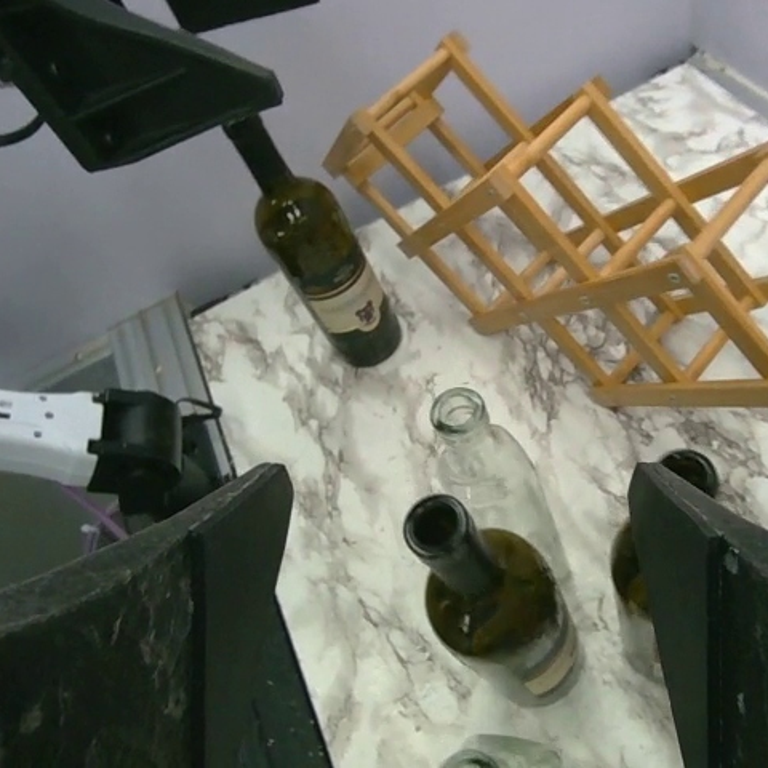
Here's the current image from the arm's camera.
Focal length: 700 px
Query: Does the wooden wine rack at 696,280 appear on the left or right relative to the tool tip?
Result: Right, I think.
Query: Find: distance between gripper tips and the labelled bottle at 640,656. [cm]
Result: Around 41.8 centimeters to the labelled bottle at 640,656.
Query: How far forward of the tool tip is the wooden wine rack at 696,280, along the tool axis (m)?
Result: The wooden wine rack at 696,280: 0.236 meters.
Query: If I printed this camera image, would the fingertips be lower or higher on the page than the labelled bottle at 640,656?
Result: In the camera image, the fingertips appear higher than the labelled bottle at 640,656.
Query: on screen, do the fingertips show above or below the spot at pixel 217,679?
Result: In the picture, the fingertips are above the spot at pixel 217,679.
